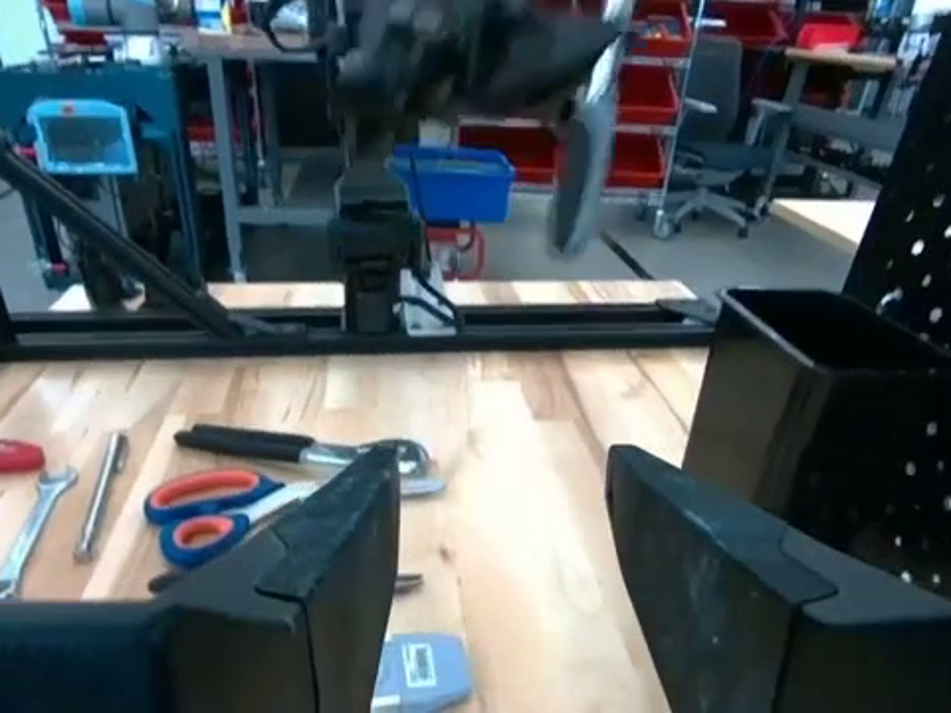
**Question:** To reach the scissors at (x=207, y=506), which vertical direction in the picture must the bin at (x=827, y=385) travel?
**Answer:** down

**Question:** Imagine the robot picked up the bin at (x=827, y=385) and placed it at the scissors. Would it have moved the object closer to the camera or farther from the camera?
**Answer:** farther

**Question:** The bin at (x=827, y=385) is the destination. Which way should the scissors be pushed: left or right?
**Answer:** right

